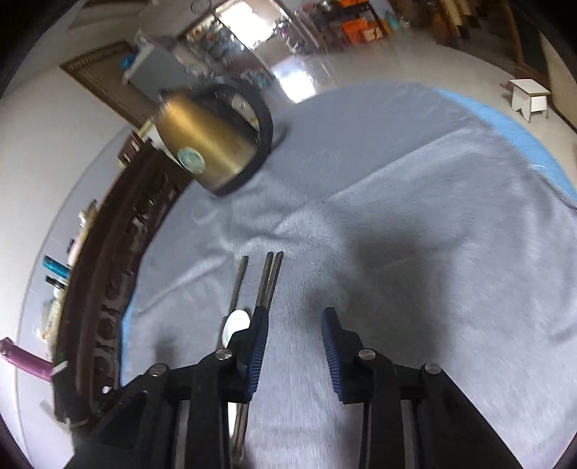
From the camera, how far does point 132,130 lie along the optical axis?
5.188ft

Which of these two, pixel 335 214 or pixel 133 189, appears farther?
pixel 133 189

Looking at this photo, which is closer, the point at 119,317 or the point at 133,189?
the point at 119,317

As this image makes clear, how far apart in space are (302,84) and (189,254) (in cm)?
277.6

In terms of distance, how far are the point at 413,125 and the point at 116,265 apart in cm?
73.9

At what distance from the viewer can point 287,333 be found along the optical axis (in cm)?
21.5

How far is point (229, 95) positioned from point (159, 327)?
1.384ft

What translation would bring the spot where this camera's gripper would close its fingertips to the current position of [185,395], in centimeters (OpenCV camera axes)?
(-4.1, 1.7, -6.5)

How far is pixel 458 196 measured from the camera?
0.558 ft

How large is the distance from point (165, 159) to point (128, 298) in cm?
57.6

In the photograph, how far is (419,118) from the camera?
0.23 meters

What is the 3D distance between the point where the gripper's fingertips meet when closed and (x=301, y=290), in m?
0.10

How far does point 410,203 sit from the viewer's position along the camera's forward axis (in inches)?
7.84

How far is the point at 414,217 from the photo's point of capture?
19.1 cm

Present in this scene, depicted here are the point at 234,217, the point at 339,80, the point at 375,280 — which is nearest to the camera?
the point at 375,280

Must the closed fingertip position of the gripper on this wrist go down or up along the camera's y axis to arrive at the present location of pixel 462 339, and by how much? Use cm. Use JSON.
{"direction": "down", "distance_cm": 3.0}

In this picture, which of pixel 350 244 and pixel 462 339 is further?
pixel 350 244

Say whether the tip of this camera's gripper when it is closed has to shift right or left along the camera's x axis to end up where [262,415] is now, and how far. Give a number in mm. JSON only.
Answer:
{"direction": "left", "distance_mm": 32}

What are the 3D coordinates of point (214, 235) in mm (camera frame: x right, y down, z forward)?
(-136, -33, 373)

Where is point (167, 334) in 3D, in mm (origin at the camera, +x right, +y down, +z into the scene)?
(-226, 144, 337)

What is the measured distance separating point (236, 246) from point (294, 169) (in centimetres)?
15.0

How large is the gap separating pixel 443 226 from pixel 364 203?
91 millimetres

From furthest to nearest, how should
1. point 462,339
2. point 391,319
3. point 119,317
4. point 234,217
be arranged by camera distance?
point 119,317
point 234,217
point 391,319
point 462,339

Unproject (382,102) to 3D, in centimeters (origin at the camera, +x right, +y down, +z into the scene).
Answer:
(15.5, -26.2, 29.4)

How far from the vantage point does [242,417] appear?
0.19m

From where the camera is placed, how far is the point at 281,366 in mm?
202

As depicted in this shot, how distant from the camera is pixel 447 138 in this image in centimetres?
19.9
